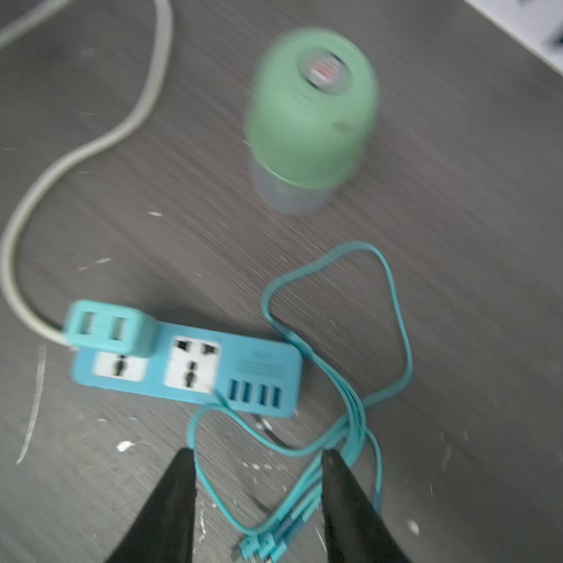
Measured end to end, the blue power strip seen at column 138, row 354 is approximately 14.9 cm.
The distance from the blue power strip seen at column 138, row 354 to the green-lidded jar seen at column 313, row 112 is 17.5 cm.
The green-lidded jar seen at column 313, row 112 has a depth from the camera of 19.0 cm.
